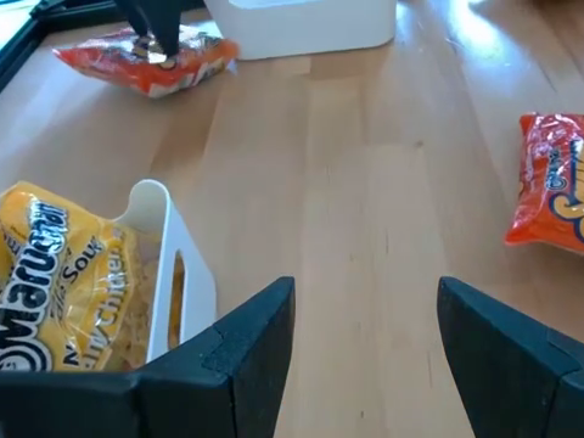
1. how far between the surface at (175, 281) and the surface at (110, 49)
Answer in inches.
11.7 inches
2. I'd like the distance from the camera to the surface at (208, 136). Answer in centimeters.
36.7 centimeters
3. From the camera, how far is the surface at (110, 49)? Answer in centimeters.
39.9 centimeters
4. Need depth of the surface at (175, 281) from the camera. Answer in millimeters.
208 millimeters
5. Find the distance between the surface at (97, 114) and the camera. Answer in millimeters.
430 millimeters
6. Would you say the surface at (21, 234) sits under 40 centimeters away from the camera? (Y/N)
Y
